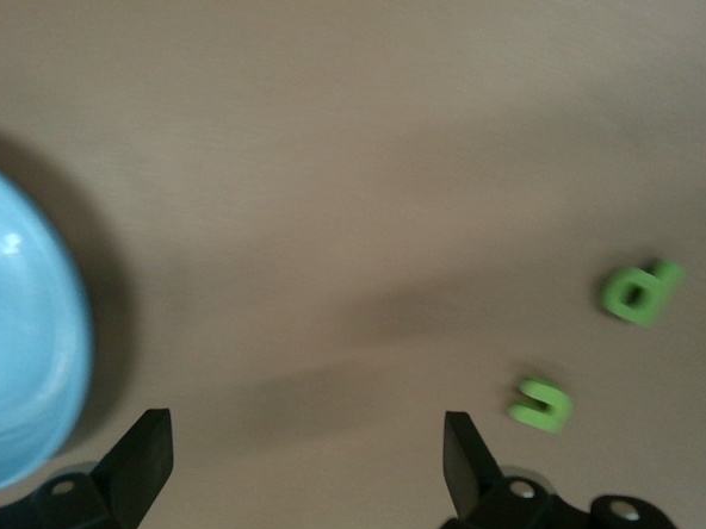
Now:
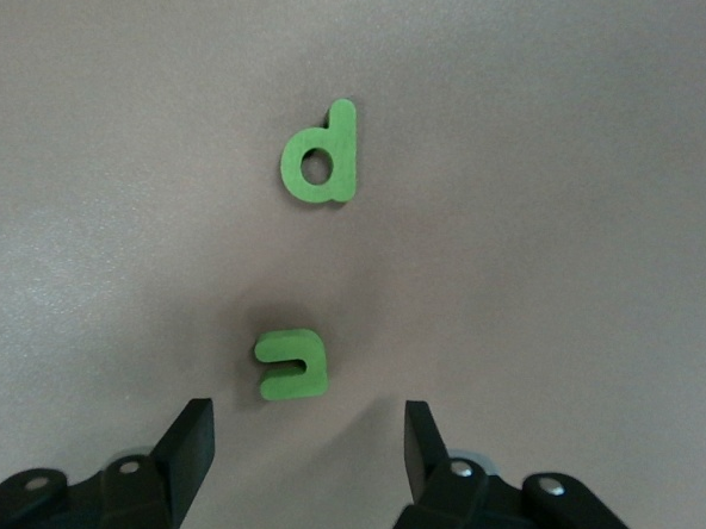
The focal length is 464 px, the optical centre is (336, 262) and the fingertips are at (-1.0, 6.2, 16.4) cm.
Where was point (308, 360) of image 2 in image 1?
[552, 407]
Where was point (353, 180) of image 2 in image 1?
[655, 314]
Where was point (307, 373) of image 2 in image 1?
[546, 414]
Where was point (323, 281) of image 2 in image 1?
[594, 366]
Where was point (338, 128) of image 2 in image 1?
[665, 281]
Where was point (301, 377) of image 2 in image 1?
[540, 414]
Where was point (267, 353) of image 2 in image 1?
[529, 389]
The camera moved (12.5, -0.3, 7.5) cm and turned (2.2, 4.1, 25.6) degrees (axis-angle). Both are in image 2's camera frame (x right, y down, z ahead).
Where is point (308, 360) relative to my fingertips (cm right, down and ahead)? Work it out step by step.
Same point in image 1: (552, 407)
Lens distortion: small
Corrected for the turn = (552, 407) rotated by (-2.2, -4.1, -25.6) degrees = (559, 323)
Shift in x = 559 - 308 = 251 px
Pixels from centre = 559 - 336 = 223 px
Depth = (focal length · move right - pixels from centre · move ahead) / shift = (464 · 12.5 - 223 · 7.5) / 251 = (5800 - 1672.5) / 251 = 4127.5 / 251 = 16.4 cm
Right of the camera = (x - centre x) · depth / focal length = (308 - 336) · 16.4 / 464 = -1.0 cm
Down from the camera = (y - centre y) · depth / focal length = (360 - 262) · 16.4 / 464 = 3.5 cm
From the fingertips = (right, down, depth) - fingertips = (-1.0, 3.5, 16.4) - (-1.0, 6.2, 16.4) = (0.0, -2.7, 0.0) cm
Would the fingertips close on that exact spot? no
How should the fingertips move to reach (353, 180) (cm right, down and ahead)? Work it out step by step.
Same point in image 1: (655, 314)
Lens distortion: small
Corrected for the turn = (655, 314) rotated by (-2.2, -4.1, -25.6) degrees = (604, 199)
Shift in x = 604 - 353 = 251 px
Pixels from centre = 604 - 336 = 268 px
Depth = (focal length · move right - pixels from centre · move ahead) / shift = (464 · 12.5 - 268 · 7.5) / 251 = (5800 - 2010) / 251 = 3790 / 251 = 15.1 cm
Right of the camera = (x - centre x) · depth / focal length = (353 - 336) · 15.1 / 464 = 0.6 cm
Down from the camera = (y - centre y) · depth / focal length = (180 - 262) · 15.1 / 464 = -2.7 cm
From the fingertips = (right, down, depth) - fingertips = (0.6, -2.7, 15.1) - (-1.0, 6.2, 16.4) = (1.6, -8.9, -1.3) cm
Would the fingertips close on that exact spot? no
